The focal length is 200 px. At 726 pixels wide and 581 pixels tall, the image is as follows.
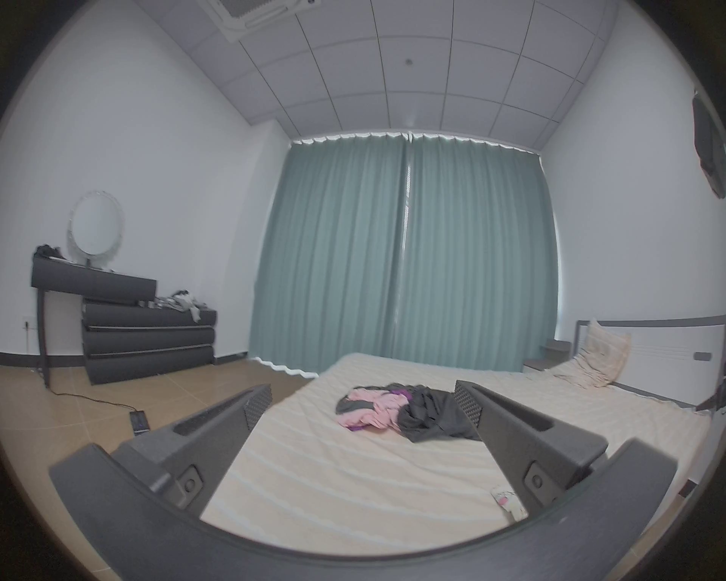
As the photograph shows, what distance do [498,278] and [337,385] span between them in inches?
66.22

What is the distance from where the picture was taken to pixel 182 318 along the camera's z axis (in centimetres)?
125.0

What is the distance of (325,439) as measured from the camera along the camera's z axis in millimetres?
450

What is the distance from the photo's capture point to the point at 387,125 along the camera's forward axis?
189.3 centimetres

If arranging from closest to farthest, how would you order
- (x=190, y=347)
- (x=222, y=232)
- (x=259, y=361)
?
1. (x=190, y=347)
2. (x=222, y=232)
3. (x=259, y=361)

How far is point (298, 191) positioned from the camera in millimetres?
2117

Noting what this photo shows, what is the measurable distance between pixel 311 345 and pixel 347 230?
1.23 meters

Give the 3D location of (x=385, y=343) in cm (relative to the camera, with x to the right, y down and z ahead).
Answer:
(21.3, 47.9, 174.4)

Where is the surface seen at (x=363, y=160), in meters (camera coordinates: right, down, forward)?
(0.022, -1.493, 2.007)

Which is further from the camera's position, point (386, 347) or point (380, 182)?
point (380, 182)

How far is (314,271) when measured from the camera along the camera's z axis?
197.1 cm

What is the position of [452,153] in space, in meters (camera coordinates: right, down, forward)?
(1.037, -1.564, 1.833)

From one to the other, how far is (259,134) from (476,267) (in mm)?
2848

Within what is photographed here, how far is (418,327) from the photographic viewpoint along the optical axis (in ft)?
5.61

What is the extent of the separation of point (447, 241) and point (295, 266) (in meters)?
1.56

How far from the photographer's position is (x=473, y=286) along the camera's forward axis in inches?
65.27

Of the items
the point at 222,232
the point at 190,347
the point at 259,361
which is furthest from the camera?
the point at 259,361

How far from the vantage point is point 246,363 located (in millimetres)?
1874

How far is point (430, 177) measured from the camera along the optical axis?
6.054 ft

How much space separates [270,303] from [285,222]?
3.036 feet

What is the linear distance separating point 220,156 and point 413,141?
222.4 cm

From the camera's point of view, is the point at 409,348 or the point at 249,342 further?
the point at 249,342

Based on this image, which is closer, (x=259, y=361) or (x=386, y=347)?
(x=386, y=347)
